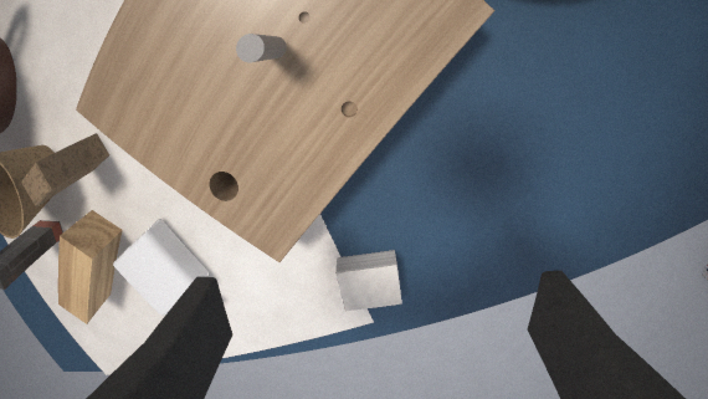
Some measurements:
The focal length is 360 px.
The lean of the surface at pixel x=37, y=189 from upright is 90 deg.
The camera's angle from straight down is 24 deg.
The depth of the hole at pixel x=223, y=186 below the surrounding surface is 1 inch.
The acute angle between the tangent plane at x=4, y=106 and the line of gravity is 6 deg.
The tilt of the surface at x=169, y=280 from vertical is 89 deg.
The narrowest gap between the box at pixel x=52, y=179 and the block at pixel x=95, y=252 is 1 inch.
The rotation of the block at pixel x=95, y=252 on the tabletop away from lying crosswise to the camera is 59 deg.
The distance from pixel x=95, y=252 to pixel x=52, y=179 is 2 inches.
